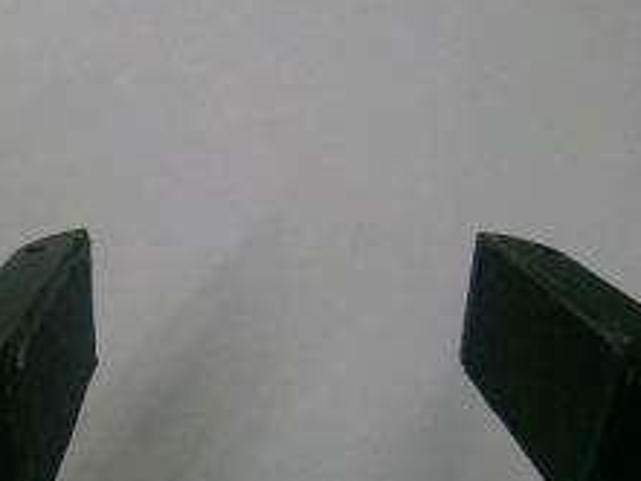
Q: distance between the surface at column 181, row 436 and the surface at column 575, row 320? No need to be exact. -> About 4 inches
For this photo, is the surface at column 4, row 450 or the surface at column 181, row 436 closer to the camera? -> The surface at column 4, row 450
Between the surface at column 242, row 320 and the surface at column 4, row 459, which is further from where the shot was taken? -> The surface at column 242, row 320
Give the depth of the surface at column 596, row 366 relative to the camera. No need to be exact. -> About 3 inches
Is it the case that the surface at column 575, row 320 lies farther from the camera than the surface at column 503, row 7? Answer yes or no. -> No
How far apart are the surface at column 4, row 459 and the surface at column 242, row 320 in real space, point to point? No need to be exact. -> About 4 inches
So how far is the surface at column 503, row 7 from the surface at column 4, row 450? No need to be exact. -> About 9 inches
